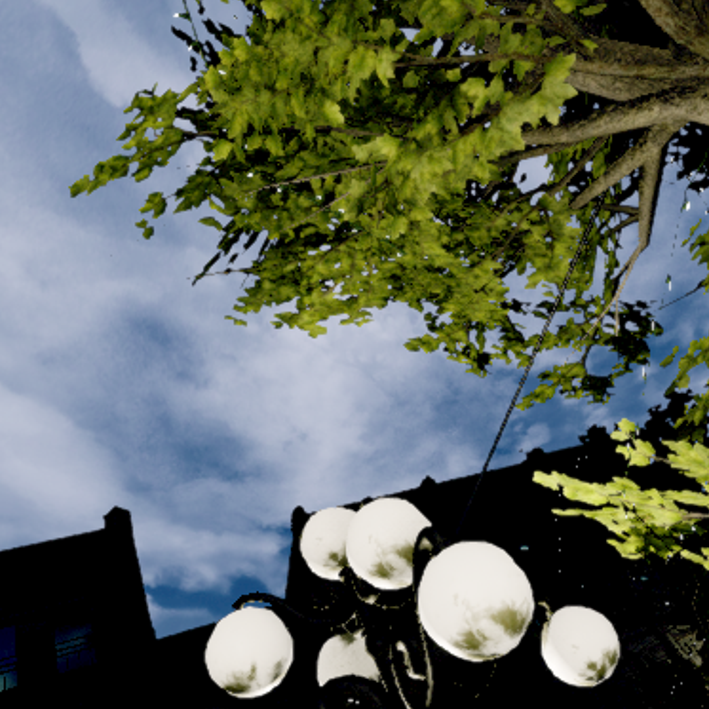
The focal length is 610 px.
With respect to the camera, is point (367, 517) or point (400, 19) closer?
point (367, 517)

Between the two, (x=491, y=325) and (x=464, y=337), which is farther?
(x=464, y=337)

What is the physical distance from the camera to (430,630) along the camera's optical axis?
1214 mm

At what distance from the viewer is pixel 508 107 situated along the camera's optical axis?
2.57m

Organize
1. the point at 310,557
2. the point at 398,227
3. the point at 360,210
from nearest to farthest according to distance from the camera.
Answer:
the point at 310,557 → the point at 398,227 → the point at 360,210

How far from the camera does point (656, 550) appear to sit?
125 inches

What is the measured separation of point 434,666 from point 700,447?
172cm

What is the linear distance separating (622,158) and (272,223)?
2060mm

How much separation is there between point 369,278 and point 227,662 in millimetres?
3323

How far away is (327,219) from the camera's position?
4.03m

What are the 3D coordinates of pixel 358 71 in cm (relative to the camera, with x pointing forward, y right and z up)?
(276, 3, 117)

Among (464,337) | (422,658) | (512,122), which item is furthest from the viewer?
(464,337)

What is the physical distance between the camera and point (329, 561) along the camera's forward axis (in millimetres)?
1953

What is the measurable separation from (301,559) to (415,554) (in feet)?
66.1

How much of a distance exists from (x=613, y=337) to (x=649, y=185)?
5.67 ft

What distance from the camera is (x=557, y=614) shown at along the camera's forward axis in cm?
189

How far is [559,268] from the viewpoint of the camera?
3996mm

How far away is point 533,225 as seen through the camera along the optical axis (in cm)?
404

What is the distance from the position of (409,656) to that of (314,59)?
2.44 metres

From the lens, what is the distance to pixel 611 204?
154 inches

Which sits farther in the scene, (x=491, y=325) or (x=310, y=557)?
(x=491, y=325)

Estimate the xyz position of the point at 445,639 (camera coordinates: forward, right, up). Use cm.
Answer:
(118, 19, -59)

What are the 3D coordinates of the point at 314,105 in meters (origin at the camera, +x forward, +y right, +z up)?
(2.85, -0.16, 1.07)
